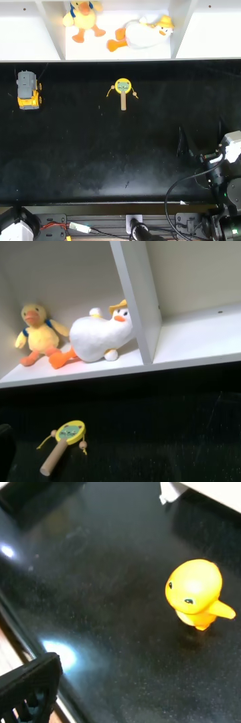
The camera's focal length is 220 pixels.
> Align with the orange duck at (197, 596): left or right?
For alignment with the orange duck at (197, 596), the direction of travel is right.
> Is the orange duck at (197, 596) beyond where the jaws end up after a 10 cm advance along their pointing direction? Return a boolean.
True
